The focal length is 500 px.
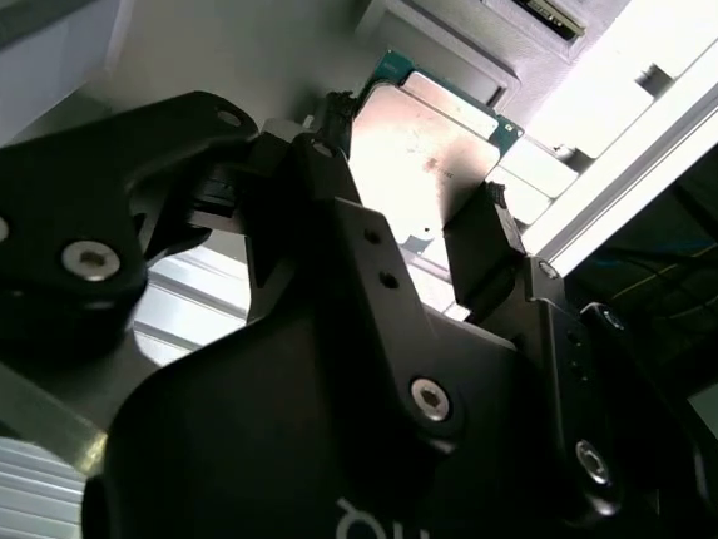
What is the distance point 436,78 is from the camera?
0.133 m

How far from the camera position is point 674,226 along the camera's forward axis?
1.170 metres

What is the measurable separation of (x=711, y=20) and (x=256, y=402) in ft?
0.661

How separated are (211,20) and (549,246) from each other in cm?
17.3

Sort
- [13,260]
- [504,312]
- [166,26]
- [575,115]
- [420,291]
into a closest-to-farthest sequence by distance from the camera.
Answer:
[13,260] < [504,312] < [166,26] < [575,115] < [420,291]

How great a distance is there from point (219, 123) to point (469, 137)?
0.072m

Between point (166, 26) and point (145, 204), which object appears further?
point (166, 26)

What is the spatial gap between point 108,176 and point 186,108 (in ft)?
0.102

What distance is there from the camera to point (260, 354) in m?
0.071

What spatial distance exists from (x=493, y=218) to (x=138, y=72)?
135 millimetres

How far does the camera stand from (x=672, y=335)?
56.36 inches

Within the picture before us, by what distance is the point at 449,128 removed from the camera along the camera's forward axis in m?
0.140

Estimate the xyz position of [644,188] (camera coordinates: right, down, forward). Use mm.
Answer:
(124, -35, 211)

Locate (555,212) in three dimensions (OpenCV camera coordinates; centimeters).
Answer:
(8.9, -2.6, 22.1)

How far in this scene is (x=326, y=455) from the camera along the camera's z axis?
0.211 feet

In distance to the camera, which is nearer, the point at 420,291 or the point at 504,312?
the point at 504,312

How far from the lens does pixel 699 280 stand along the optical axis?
129.8 centimetres

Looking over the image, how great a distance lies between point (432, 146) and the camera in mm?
143

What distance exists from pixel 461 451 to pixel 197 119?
79 millimetres

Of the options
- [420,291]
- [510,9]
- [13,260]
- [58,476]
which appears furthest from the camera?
[58,476]

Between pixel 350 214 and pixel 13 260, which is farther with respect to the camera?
pixel 350 214

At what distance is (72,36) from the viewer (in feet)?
0.448

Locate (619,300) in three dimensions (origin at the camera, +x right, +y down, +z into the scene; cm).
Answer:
(72.0, 8.4, 134.9)
